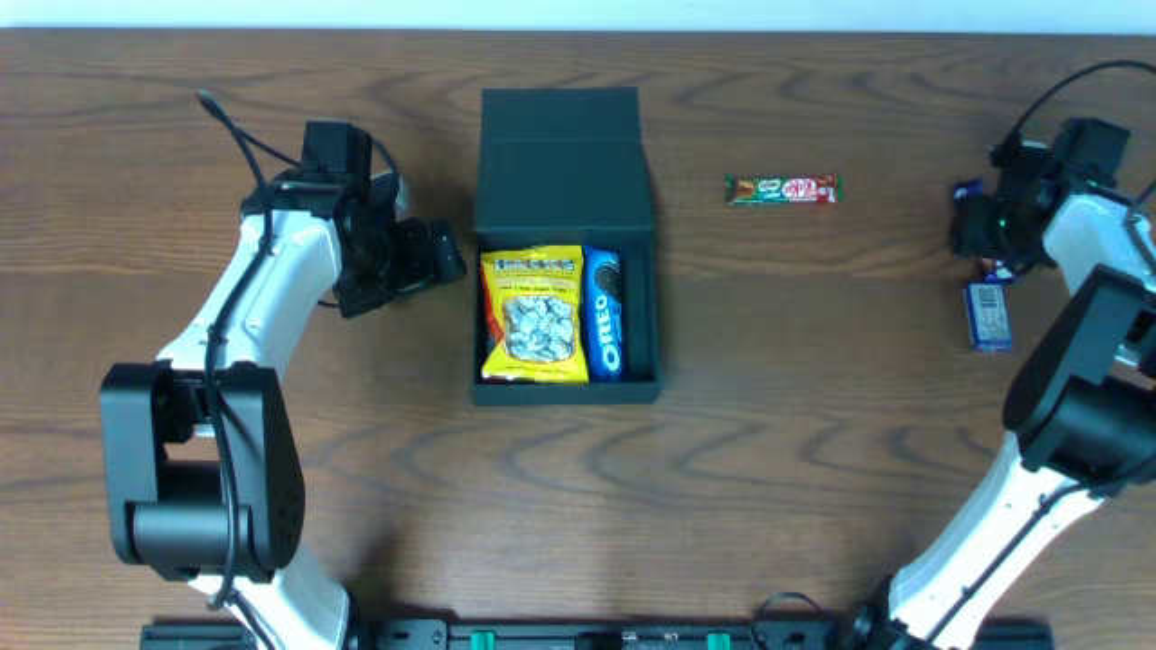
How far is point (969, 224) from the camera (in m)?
0.89
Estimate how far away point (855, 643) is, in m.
0.71
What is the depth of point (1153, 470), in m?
0.54
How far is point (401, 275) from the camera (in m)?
0.79
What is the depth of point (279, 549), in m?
0.48
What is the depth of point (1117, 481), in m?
0.55
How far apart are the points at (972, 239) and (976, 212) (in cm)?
2.9
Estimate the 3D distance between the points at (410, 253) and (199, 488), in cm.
36.6
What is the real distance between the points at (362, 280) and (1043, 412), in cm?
55.5
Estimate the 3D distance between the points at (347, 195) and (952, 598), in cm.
56.8
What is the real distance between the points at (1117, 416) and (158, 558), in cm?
59.9
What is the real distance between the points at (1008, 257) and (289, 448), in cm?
76.3
